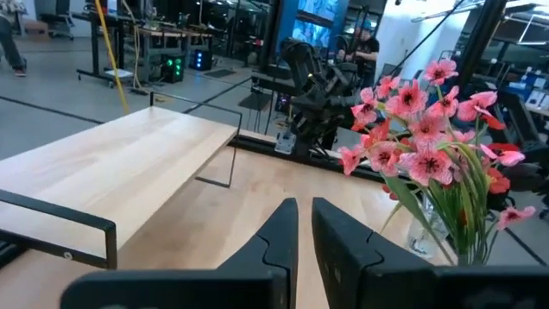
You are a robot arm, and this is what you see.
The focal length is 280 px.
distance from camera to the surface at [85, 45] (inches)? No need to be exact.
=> roughly 203 in
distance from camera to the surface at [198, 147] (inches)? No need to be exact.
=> roughly 19 in
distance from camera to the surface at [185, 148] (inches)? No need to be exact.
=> roughly 18 in
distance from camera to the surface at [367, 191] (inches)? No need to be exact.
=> roughly 31 in
